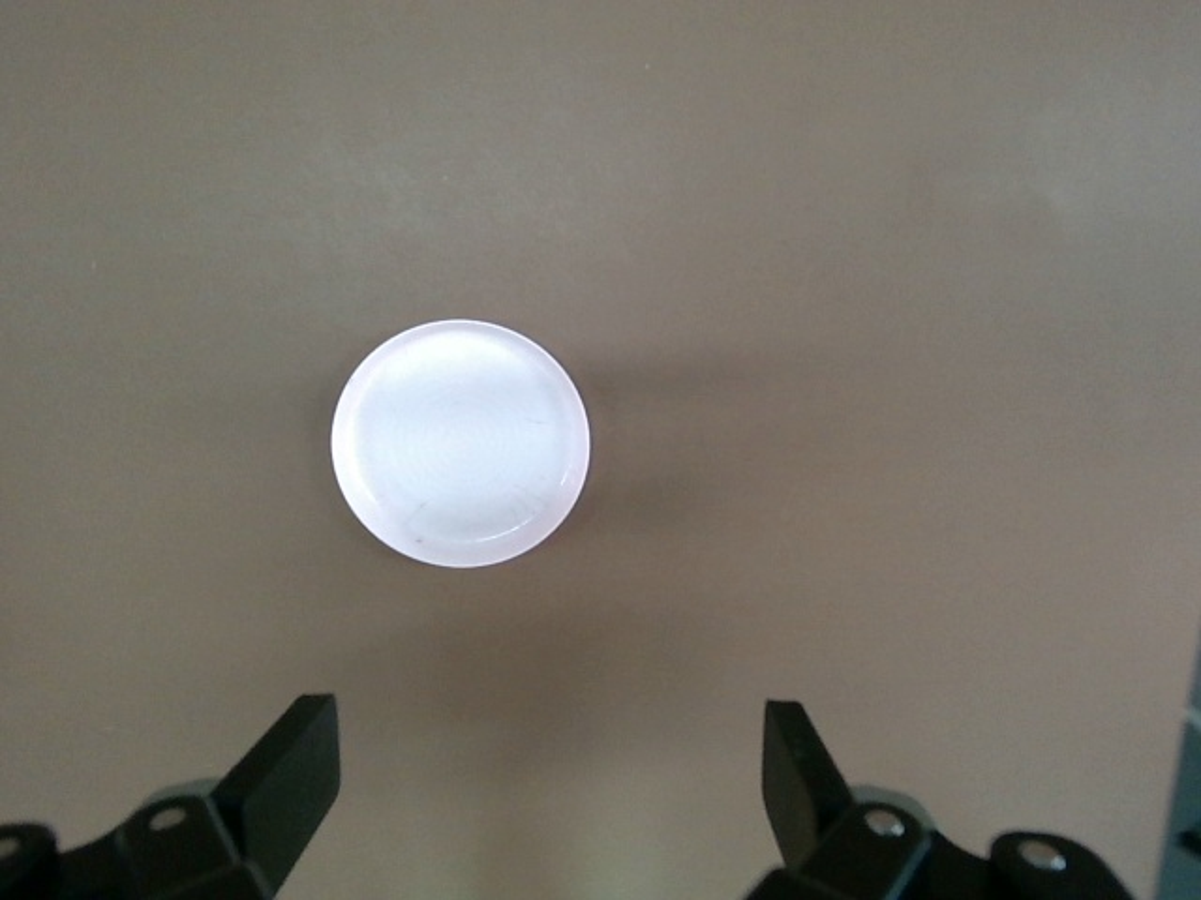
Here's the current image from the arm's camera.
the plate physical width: 184 millimetres
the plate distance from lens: 543 millimetres
